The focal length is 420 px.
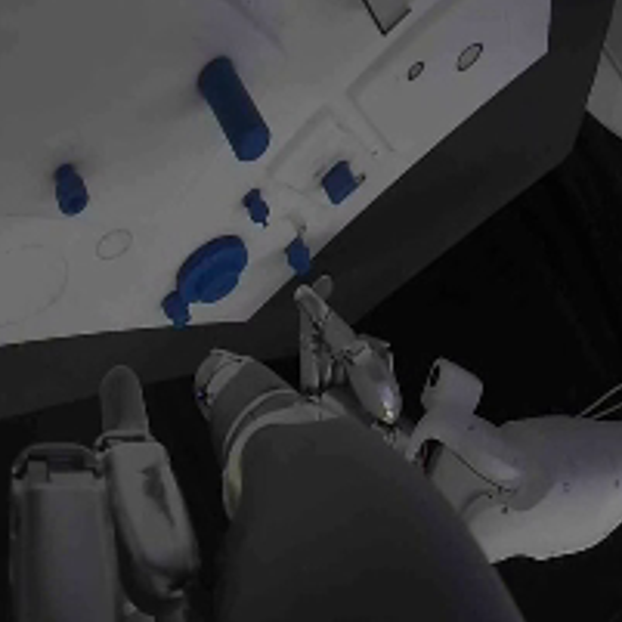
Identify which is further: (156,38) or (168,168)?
(168,168)

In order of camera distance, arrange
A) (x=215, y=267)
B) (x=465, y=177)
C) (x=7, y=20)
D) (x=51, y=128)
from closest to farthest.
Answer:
1. (x=7, y=20)
2. (x=51, y=128)
3. (x=215, y=267)
4. (x=465, y=177)

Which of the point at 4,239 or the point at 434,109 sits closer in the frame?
the point at 4,239

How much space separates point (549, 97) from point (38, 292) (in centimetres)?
52.3

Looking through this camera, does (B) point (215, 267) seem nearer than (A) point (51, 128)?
No

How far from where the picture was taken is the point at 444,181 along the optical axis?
1.627 ft

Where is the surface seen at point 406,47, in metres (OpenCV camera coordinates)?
(0.061, -0.130, 0.246)

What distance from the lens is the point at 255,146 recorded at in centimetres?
16.5

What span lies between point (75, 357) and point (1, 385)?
0.222 ft

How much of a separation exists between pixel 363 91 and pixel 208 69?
0.406 feet

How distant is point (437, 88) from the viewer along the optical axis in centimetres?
30.2

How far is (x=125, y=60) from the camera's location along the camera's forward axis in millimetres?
141

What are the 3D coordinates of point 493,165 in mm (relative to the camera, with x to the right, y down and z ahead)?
(244, -163, 544)

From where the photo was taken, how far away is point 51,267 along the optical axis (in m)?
0.213

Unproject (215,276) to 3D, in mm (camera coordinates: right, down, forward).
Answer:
(-73, -22, 321)

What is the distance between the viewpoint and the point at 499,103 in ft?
1.295

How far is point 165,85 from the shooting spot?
16.3cm

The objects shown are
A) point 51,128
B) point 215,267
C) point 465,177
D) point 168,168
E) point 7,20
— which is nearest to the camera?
point 7,20

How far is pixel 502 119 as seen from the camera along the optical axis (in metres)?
0.431

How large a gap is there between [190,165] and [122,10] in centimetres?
9.0

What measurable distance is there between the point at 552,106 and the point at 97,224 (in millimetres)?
508

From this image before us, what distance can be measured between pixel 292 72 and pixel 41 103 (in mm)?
129

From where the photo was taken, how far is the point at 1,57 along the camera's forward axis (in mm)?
106
